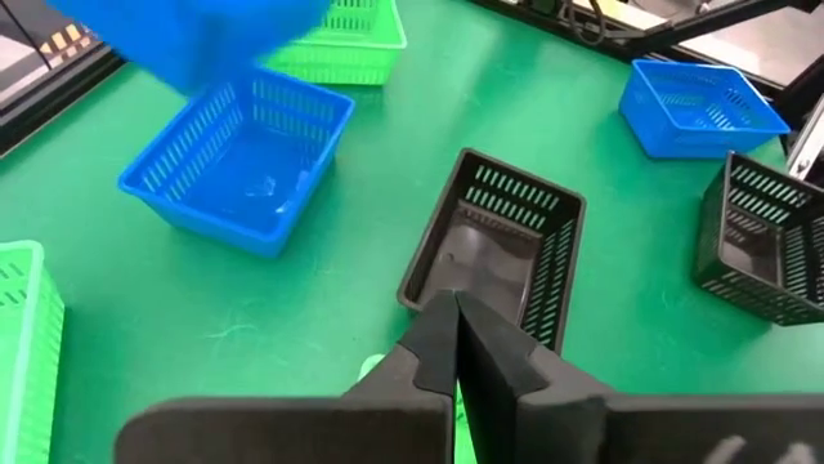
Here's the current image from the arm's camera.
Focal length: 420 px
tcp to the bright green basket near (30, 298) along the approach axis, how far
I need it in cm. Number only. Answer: 10.1
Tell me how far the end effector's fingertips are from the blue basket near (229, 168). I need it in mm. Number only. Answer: 299
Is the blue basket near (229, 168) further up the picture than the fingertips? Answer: yes
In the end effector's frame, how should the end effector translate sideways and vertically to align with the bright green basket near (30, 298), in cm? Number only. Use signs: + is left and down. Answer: [21.9, 5.3]
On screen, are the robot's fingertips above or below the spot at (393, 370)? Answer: above
